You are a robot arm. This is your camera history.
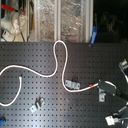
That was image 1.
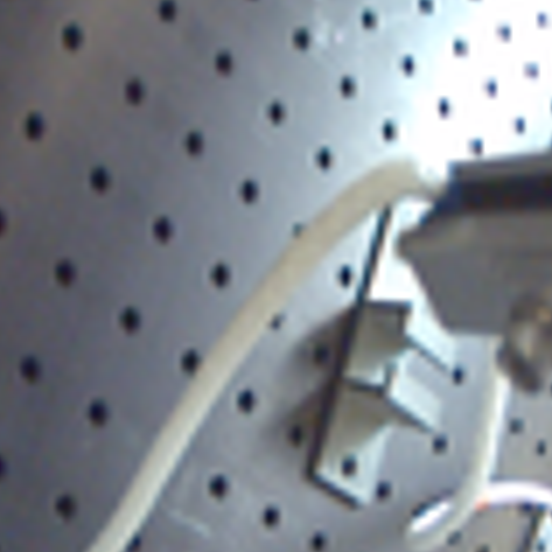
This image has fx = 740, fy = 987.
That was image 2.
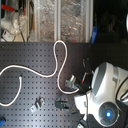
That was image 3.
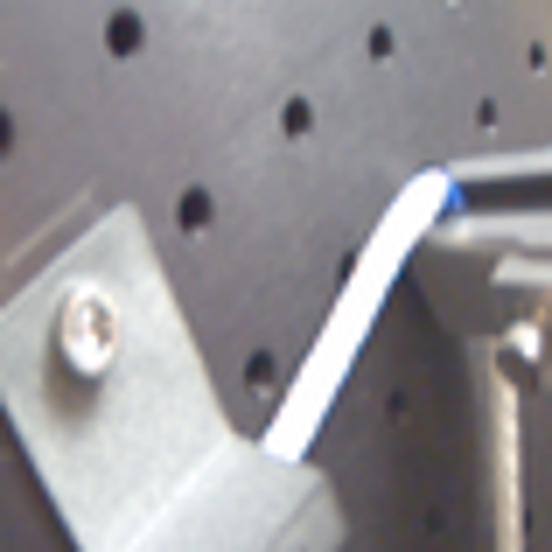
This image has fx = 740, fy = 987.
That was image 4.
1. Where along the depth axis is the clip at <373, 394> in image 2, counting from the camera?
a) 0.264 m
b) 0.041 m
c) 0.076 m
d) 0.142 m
a
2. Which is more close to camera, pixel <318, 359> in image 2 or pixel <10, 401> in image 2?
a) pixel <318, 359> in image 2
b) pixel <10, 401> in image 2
b
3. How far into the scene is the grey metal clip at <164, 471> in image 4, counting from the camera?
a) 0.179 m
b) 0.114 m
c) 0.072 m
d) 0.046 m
b
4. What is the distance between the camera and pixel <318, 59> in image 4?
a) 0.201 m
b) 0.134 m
b
